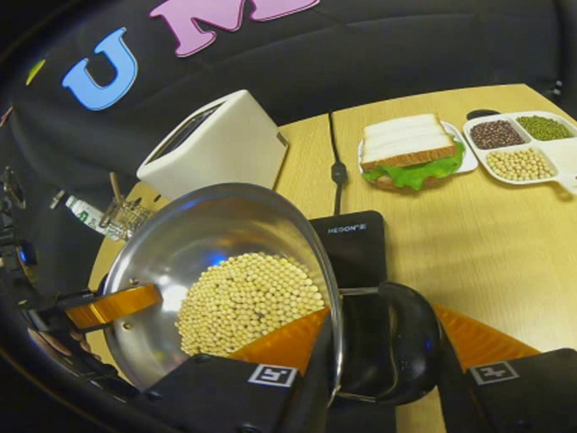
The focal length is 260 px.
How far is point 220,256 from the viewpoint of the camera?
0.25 m

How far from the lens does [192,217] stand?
236 mm

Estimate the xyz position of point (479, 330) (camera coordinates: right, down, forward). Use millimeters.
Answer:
(78, 58, 77)

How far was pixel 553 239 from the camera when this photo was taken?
127 mm

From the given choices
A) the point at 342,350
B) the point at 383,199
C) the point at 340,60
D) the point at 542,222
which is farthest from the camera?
the point at 340,60

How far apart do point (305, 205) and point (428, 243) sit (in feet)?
0.52

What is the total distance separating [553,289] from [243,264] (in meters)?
0.27

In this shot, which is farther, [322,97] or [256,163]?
[322,97]

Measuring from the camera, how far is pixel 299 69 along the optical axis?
484 mm

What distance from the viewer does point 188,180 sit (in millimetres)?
281

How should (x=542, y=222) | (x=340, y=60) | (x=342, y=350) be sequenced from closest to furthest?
(x=342, y=350) → (x=542, y=222) → (x=340, y=60)

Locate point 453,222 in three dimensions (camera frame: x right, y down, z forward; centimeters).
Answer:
(14.5, 0.5, 19.6)

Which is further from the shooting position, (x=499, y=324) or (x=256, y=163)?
(x=256, y=163)

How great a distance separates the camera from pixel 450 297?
15.9 centimetres

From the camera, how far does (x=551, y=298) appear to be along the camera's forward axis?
0.10 meters

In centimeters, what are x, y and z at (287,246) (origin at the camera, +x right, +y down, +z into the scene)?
(-0.2, 2.7, 20.9)

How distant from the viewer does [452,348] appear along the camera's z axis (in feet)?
0.23

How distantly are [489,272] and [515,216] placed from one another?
70 millimetres

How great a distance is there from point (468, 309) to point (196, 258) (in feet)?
0.84

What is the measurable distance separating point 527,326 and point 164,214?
33.4 centimetres

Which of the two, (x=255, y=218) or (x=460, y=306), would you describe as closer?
(x=460, y=306)

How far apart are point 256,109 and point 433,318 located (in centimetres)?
37.6

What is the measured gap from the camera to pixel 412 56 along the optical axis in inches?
15.62
